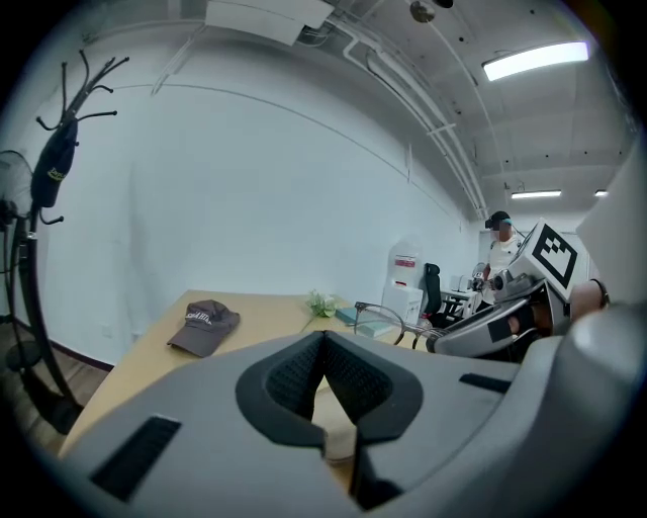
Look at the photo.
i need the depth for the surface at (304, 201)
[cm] It's roughly 113.7 centimetres from the lens.
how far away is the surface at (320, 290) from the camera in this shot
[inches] About 48.9 inches from the camera.
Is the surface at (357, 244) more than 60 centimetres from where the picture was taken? yes
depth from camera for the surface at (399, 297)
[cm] It's 145.8 centimetres away.
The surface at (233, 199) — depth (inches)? About 34.9 inches.
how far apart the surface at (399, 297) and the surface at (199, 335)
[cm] ~160.7 centimetres
